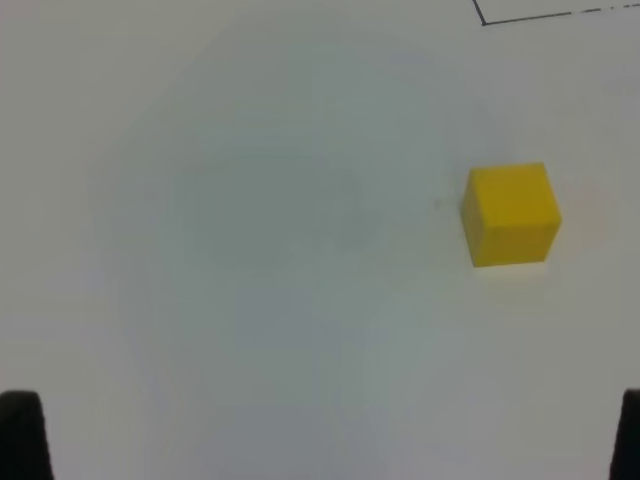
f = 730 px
Need depth of the surface at (577, 193) from the camera. Round it.
Answer:
About 16 in
How far back from the lens is the surface at (13, 180)? Round it.
Answer:
About 16 in
Please estimate how far the surface at (221, 208) lies from the surface at (358, 147). Round it.
Answer:
About 4 in
i need the depth for the surface at (551, 426)
Round it.
Answer:
About 13 in
How far into the scene is the surface at (582, 253), counting from the camera? Round it.
Answer:
About 15 in
Out of the surface at (386, 476) and the surface at (358, 147), which one is the farther away?
Answer:
The surface at (358, 147)
How far does the surface at (221, 208) lie from the point of view of this shot? Round it.
Answer:
About 16 in
